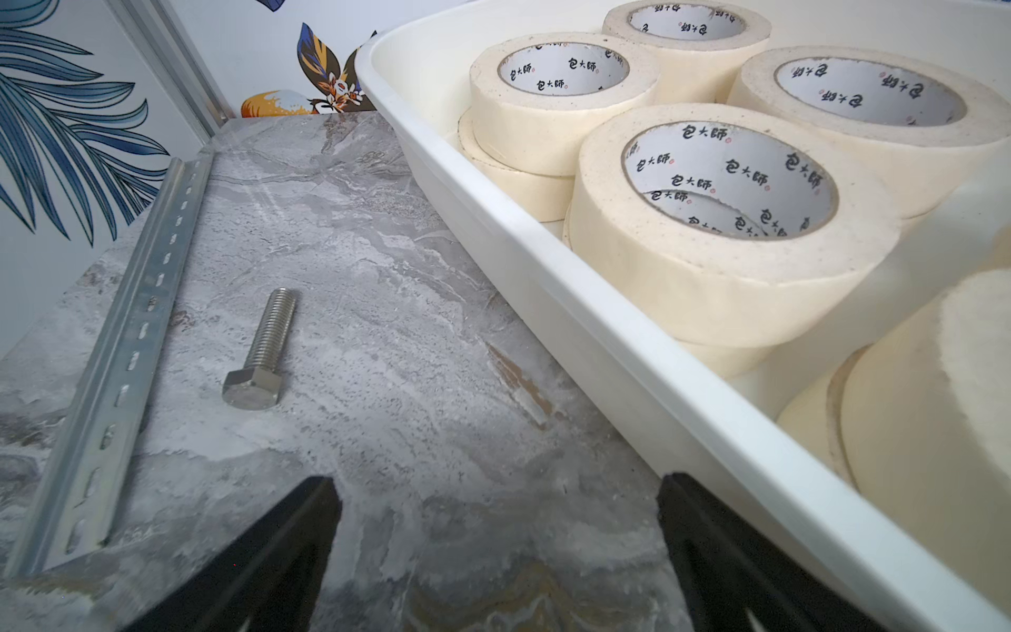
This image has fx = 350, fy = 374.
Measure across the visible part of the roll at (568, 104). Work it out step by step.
Physical size ≈ 9.1 cm
Edge pixels: (472, 104), (648, 104)
Size in pixels = 648 − 472 = 176 px
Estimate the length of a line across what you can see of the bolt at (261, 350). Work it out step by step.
Physical size ≈ 6.6 cm
Edge pixels: (245, 409), (279, 288)
Size in pixels = √((279 − 245)² + (409 − 288)²) = 126 px
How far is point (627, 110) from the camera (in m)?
0.17
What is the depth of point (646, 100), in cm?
17.6
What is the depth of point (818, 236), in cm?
11.1
